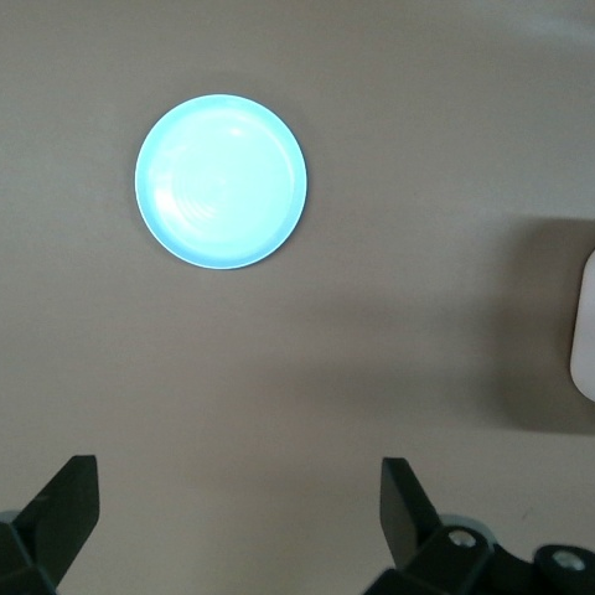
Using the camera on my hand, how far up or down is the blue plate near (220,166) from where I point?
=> Up 180 mm.
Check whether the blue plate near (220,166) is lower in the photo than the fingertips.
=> No.
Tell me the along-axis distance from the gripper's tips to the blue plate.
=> 384 mm.
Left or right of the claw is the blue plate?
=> Left.
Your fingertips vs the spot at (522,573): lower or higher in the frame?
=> Higher.
